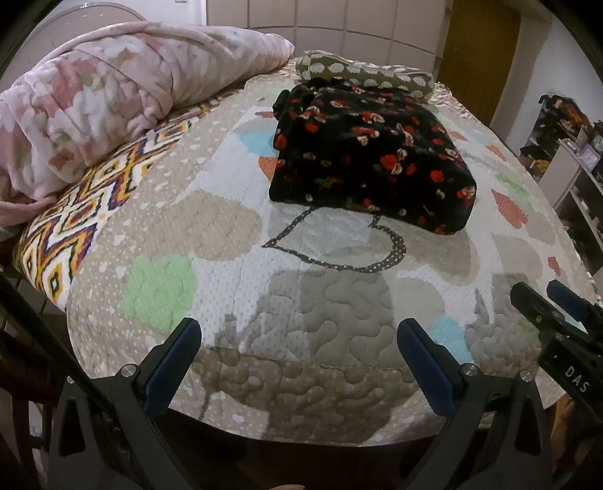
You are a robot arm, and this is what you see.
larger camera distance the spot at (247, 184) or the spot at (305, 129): spot at (247, 184)
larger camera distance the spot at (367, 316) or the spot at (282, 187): spot at (282, 187)
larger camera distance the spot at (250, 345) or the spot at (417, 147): spot at (417, 147)
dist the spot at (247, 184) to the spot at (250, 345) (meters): 0.18
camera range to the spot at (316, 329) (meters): 0.16
